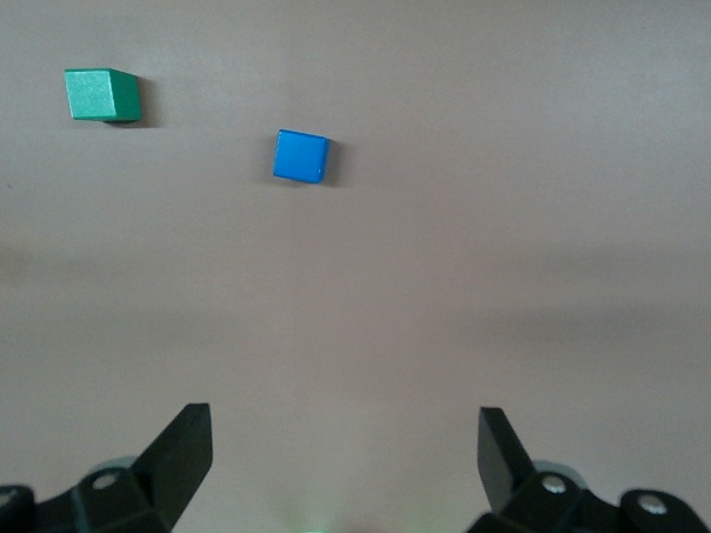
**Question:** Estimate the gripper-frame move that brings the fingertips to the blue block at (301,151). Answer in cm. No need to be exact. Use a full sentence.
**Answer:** The fingertips will meet the blue block at (301,151) after a gripper-frame move of 7 cm left, 13 cm up and 33 cm forward.

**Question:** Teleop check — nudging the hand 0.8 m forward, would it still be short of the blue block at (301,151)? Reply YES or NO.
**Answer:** NO.

